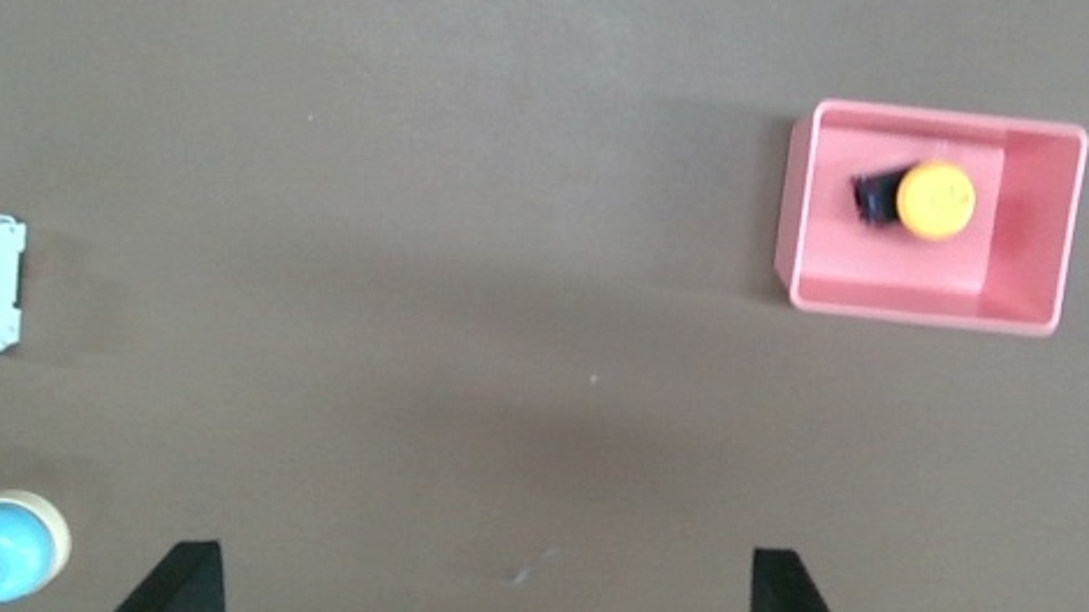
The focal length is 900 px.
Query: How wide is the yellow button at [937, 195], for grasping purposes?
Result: 1.5 inches
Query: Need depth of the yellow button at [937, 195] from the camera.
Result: 17.8 inches
